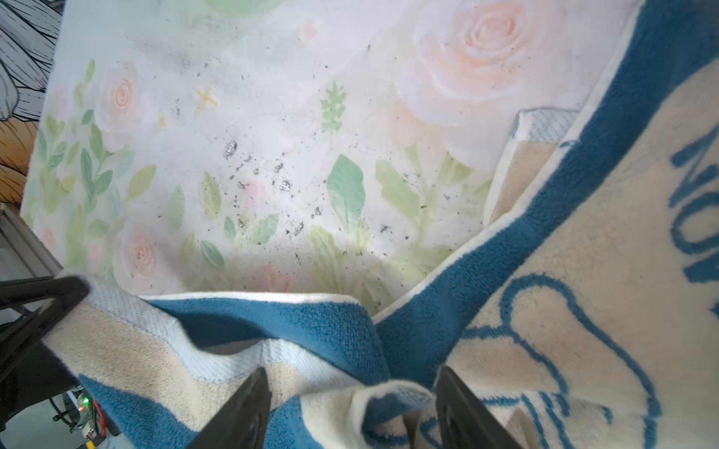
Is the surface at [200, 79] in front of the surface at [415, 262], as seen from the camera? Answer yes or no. no
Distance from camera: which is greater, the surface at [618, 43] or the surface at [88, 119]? the surface at [88, 119]
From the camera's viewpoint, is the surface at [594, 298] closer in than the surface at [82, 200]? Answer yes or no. yes
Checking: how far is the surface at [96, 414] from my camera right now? approximately 29.5 centimetres
